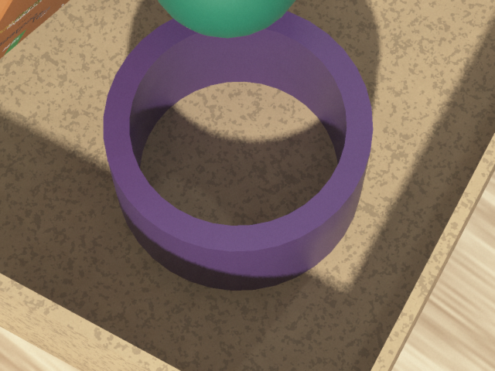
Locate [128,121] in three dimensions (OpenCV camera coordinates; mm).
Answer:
(-42, -22, 474)

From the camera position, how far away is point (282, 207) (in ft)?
1.684

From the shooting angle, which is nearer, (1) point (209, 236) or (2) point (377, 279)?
(1) point (209, 236)

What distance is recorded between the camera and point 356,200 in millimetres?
492

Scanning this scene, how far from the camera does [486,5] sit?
543mm

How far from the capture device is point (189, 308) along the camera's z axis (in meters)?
0.500

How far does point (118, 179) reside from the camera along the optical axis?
18.35 inches

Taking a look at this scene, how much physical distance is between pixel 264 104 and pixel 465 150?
0.080 meters

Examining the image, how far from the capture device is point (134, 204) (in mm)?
463

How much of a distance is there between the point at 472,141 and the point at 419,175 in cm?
2.6

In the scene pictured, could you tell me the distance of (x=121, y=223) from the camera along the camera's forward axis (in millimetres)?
511

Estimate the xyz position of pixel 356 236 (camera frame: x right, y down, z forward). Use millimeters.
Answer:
(41, 19, 509)

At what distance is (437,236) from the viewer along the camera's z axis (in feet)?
1.671

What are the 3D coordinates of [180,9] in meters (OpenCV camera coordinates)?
(-0.022, -0.059, 0.453)

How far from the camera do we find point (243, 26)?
455 mm

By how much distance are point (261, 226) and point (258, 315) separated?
51 millimetres

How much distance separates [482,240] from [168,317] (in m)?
0.122

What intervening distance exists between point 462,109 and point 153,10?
0.129 metres

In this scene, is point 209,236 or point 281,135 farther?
point 281,135

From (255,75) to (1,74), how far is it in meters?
0.100

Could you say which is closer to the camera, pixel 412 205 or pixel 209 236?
pixel 209 236
